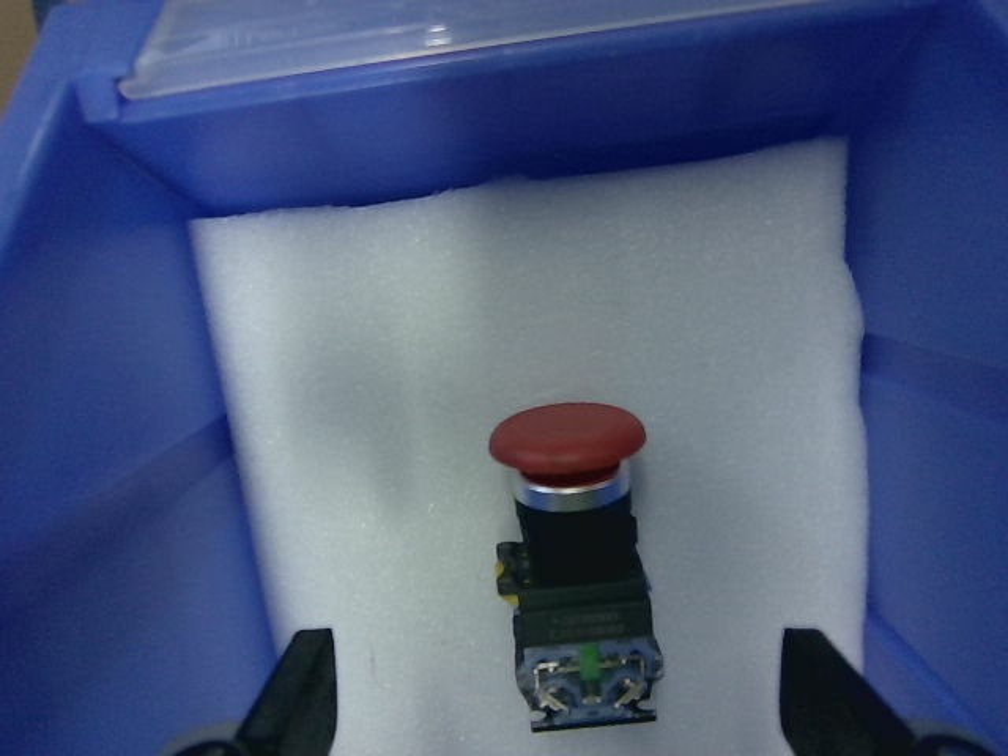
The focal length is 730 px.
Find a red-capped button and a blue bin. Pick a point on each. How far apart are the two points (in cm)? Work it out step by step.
Red-capped button: pixel (561, 444), depth ~ 16.9 cm
Blue bin: pixel (134, 629), depth ~ 14.9 cm
Gap in the image plane ~ 9.6 cm
Depth gap = 16.9 - 14.9 = 2.0 cm
Distance = sqrt(gap in the image plane**2 + depth gap**2) = sqrt(9.6**2 + 2.0**2) = 9.8 cm
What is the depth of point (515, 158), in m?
0.181
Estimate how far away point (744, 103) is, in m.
0.170
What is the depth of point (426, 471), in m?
0.203
